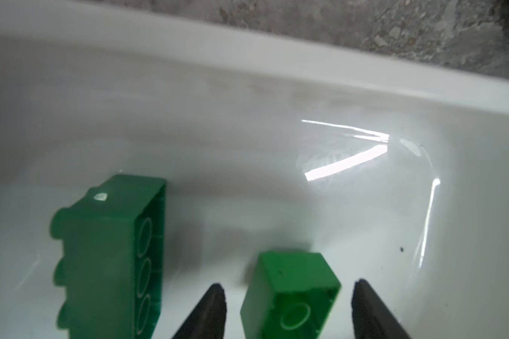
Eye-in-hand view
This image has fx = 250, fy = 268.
**Question:** In a photo editor, should I drag the small green brick @ (x=290, y=304) left or right to bring it horizontally closer to the oblong green brick @ (x=109, y=263)? Format: JSON
**Answer:** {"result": "left"}

**Question:** If the picture were mirrored horizontally, on which side of the oblong green brick @ (x=109, y=263) would the small green brick @ (x=290, y=304) show up, right or left? Format: JSON
**Answer:** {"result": "left"}

